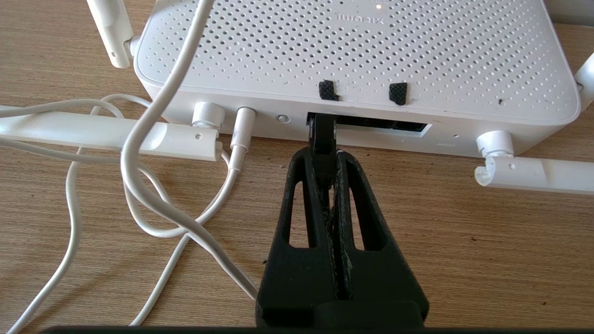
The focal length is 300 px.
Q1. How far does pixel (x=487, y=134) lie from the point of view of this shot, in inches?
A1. 5.1 in

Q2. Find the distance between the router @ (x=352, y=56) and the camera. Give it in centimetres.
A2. 12.9 cm

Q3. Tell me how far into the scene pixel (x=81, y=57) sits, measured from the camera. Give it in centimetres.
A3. 17.3 cm

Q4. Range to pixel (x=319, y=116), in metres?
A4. 0.128 m

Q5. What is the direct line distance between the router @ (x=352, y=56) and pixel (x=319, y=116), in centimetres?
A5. 3.0 cm

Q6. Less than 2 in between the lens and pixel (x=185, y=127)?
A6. no

